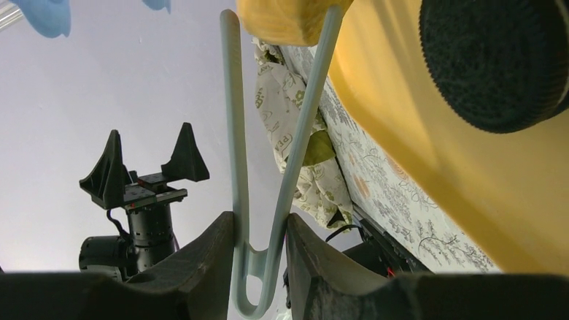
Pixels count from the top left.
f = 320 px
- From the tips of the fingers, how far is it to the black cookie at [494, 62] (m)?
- about 0.104 m
